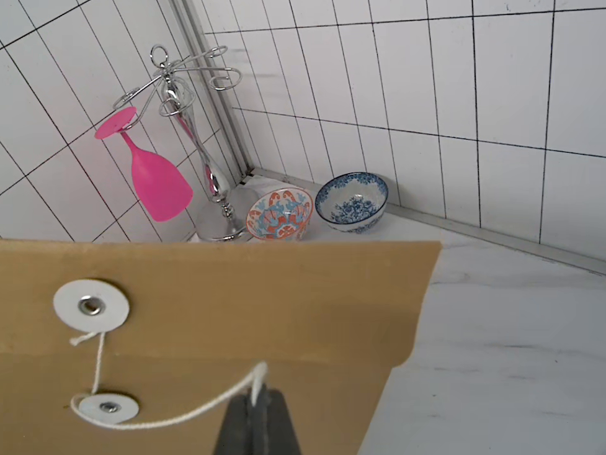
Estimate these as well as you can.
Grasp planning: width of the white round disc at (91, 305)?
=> 2.6 centimetres
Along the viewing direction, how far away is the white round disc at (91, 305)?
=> 14.4 centimetres
